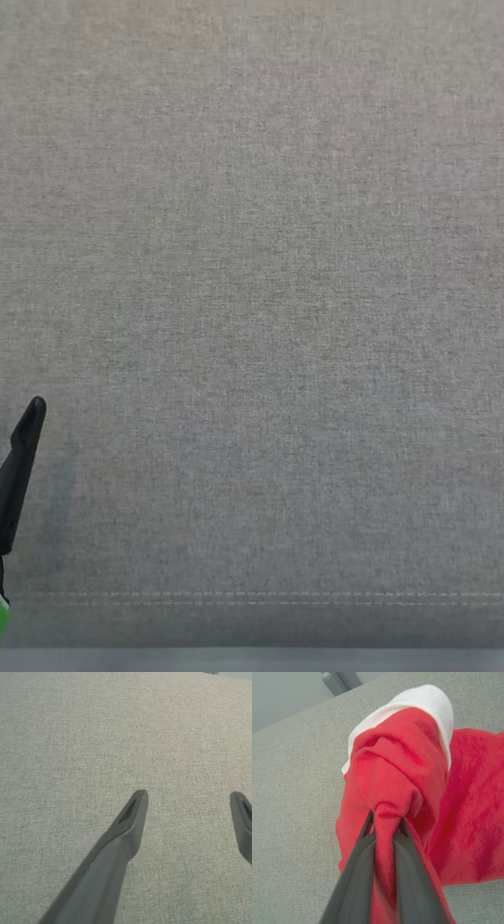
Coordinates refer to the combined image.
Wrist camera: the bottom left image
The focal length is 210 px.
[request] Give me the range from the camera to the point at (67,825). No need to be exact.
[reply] The distance between the camera and the point at (67,825) comes out to 7 inches.
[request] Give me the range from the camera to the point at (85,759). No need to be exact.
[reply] The distance between the camera and the point at (85,759) comes out to 8 inches.
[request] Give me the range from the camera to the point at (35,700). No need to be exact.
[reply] The distance between the camera and the point at (35,700) comes out to 10 inches.
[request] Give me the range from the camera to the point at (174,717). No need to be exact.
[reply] The distance between the camera and the point at (174,717) comes out to 10 inches.
